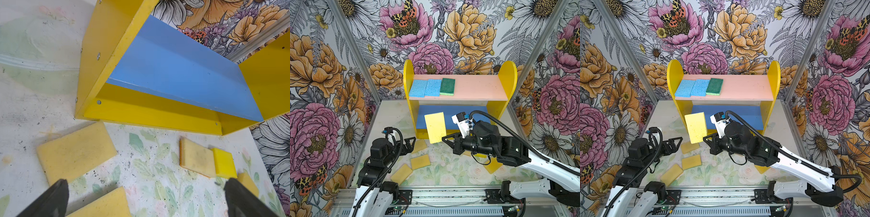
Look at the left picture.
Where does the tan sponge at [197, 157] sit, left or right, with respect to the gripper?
Right, judging by the image.
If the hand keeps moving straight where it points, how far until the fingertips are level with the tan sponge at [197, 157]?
Approximately 254 millimetres.
